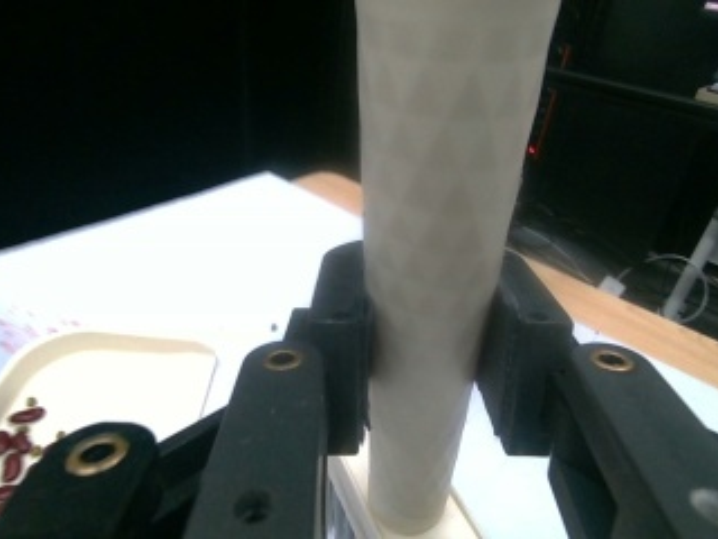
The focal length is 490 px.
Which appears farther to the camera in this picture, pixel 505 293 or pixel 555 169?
pixel 555 169

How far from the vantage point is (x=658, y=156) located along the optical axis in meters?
1.46

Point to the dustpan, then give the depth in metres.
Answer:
(72, 371), 0.305 metres

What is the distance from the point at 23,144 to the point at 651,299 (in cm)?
172.2

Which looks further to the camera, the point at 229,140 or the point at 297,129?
the point at 297,129

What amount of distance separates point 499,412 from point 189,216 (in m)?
0.45

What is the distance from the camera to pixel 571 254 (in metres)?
1.80

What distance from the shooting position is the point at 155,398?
29.2cm

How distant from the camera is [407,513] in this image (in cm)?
12.3

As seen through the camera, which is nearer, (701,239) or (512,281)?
(512,281)

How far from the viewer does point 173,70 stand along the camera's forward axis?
3.648 ft

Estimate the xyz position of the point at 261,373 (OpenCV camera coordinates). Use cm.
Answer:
(-1.4, 1.5, 6.9)

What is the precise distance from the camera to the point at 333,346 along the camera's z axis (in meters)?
0.08

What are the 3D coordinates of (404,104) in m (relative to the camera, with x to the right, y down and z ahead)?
(0.006, -0.021, 0.062)

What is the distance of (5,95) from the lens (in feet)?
2.89

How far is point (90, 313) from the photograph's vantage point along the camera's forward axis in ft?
1.15

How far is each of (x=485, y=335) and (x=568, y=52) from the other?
75.78 inches

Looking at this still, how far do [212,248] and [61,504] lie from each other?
40.0cm
